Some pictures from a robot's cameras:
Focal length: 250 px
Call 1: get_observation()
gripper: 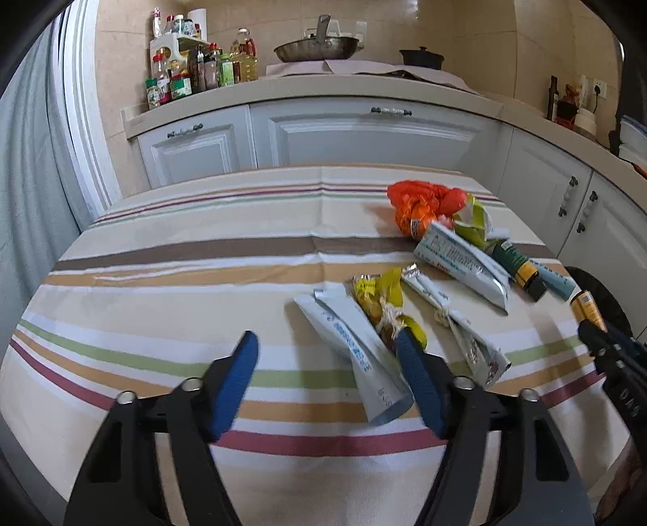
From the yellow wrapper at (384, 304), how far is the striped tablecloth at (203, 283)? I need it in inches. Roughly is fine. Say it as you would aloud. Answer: Six inches
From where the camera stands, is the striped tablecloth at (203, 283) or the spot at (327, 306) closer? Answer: The spot at (327, 306)
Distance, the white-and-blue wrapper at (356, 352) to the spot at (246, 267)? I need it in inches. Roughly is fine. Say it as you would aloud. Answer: Five inches
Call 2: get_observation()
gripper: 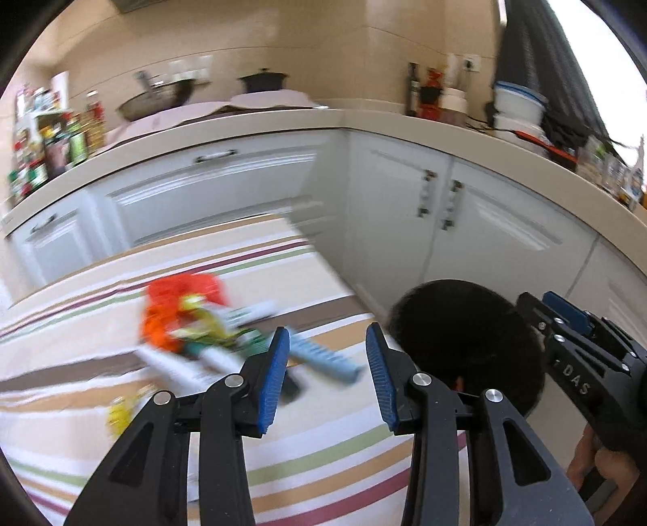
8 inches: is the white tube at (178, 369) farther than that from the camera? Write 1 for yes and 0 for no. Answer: 0
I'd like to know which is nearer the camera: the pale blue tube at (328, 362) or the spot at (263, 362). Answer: The spot at (263, 362)
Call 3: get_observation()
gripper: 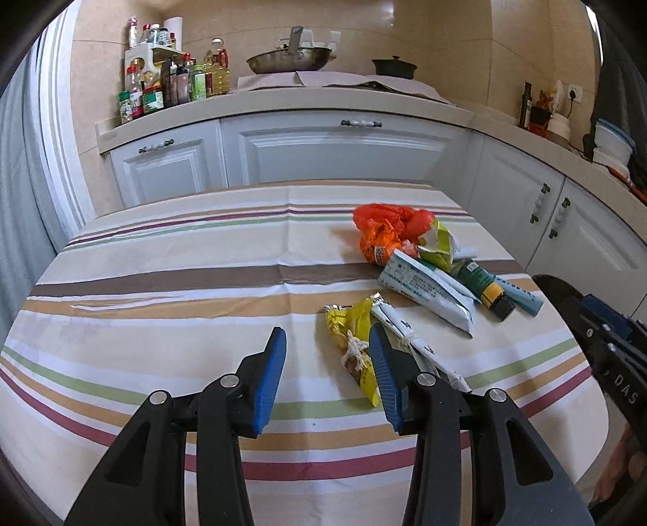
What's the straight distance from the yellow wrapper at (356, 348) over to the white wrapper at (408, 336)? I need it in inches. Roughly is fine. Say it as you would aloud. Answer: Two inches
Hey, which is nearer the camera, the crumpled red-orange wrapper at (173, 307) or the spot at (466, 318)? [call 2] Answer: The crumpled red-orange wrapper at (173, 307)
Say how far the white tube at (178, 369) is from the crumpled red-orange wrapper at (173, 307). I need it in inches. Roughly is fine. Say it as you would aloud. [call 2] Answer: Three inches
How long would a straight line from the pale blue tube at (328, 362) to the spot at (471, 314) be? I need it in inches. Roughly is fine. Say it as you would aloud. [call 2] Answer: Thirteen inches
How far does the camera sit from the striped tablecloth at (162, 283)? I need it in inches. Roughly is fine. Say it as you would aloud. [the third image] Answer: Nine inches
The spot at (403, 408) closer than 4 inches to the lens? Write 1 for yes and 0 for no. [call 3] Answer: 1
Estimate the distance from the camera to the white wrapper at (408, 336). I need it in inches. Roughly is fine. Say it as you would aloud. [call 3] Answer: Seven inches
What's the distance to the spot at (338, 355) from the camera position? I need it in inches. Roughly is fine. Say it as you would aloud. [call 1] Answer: Six inches
